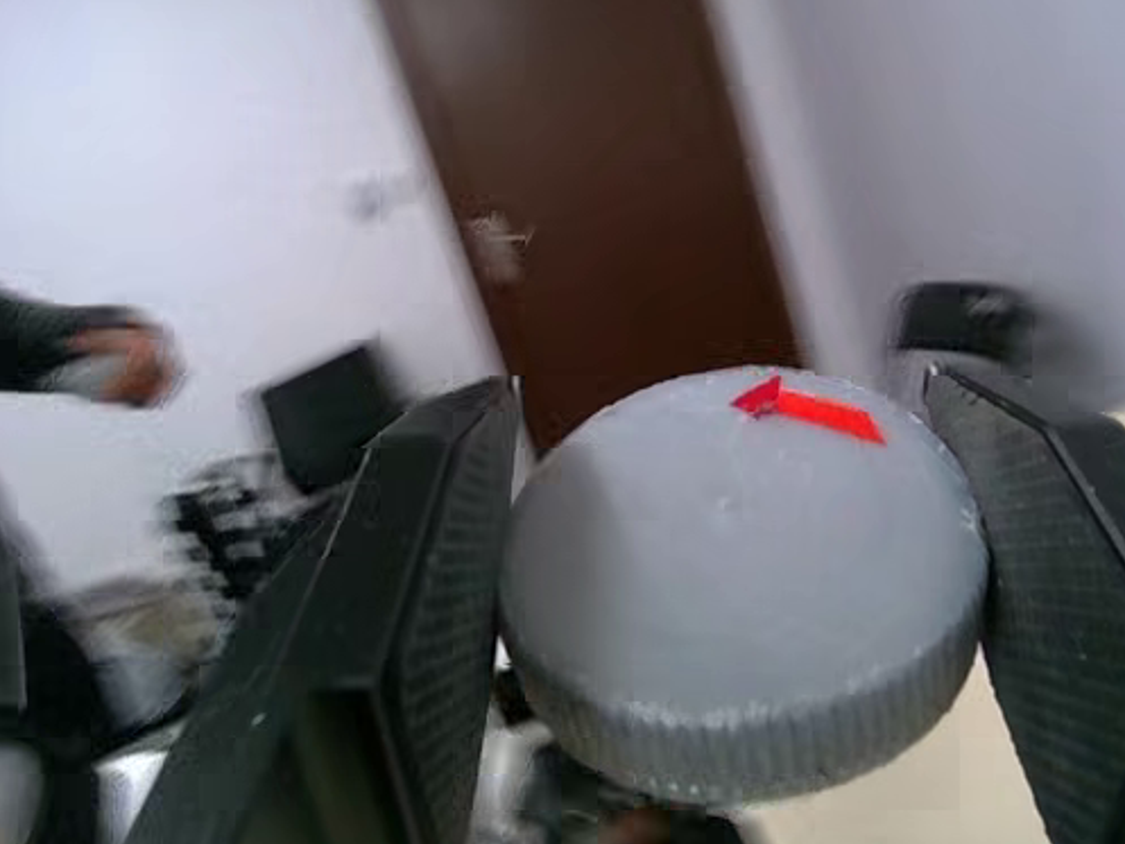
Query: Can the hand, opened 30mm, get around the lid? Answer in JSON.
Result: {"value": false}
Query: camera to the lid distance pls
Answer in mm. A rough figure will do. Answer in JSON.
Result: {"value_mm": 81}
